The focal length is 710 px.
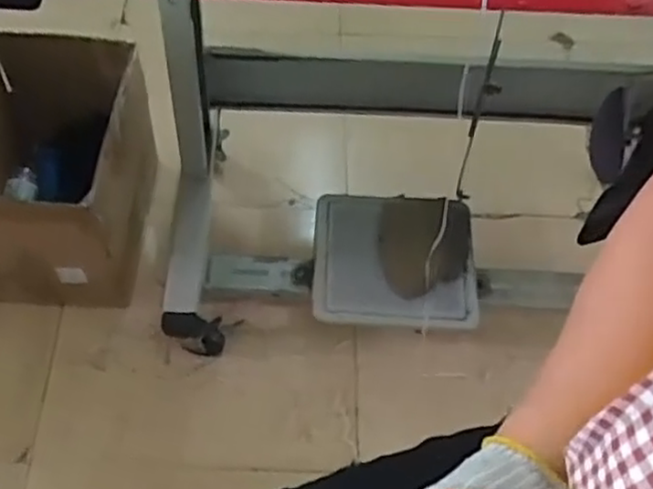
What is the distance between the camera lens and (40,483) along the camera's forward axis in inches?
40.11

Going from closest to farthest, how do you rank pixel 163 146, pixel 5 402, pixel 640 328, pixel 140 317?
pixel 640 328 → pixel 5 402 → pixel 140 317 → pixel 163 146

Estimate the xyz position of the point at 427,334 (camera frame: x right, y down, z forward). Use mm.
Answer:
(164, 147, 1176)

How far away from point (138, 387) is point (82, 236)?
267mm

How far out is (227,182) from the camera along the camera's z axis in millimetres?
1397

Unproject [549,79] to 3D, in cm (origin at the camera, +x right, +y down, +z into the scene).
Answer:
(34.5, -25.5, 115.2)

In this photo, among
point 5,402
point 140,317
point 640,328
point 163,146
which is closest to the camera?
point 640,328

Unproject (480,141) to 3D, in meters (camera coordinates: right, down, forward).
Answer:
(0.260, -0.173, 1.244)

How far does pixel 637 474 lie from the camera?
0.789ft

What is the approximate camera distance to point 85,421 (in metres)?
1.07

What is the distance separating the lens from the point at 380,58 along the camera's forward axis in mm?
1104

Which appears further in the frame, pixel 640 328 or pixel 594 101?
pixel 594 101

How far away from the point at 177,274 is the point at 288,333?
0.21 meters

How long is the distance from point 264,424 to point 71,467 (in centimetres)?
29.7

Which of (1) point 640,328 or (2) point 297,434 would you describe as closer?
(1) point 640,328

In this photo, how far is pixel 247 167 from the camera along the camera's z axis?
139.8 cm

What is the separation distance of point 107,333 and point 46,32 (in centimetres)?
49.4

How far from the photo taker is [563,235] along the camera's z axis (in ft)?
4.53

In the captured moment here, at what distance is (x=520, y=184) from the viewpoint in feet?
4.30

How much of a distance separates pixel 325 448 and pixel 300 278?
269 millimetres

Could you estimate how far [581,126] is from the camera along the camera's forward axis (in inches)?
48.71

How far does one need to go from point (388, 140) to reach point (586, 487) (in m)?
1.01
